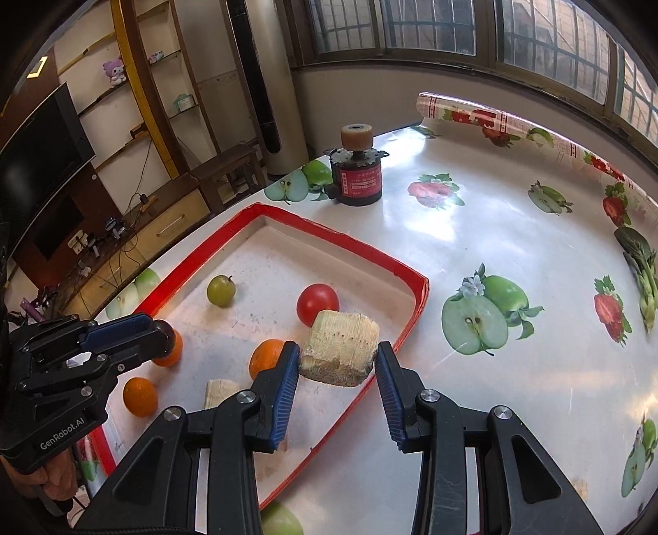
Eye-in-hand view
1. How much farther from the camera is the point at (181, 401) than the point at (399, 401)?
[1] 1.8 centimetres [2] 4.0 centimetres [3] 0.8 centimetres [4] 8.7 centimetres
4
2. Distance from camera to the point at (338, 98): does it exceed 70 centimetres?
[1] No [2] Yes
2
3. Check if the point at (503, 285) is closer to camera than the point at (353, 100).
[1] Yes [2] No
1
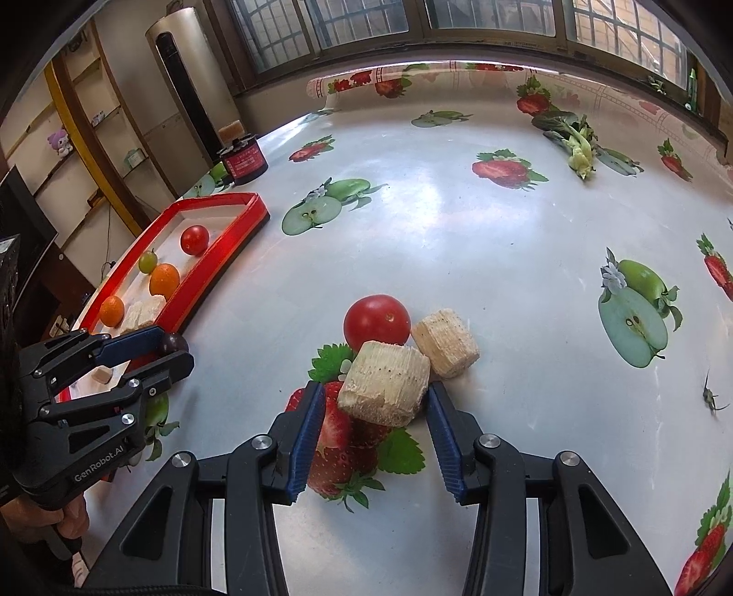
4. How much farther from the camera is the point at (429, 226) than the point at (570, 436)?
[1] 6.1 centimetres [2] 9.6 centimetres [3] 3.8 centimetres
2
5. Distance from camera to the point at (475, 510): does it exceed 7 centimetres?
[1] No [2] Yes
2
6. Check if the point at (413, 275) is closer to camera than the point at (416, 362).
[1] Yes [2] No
2
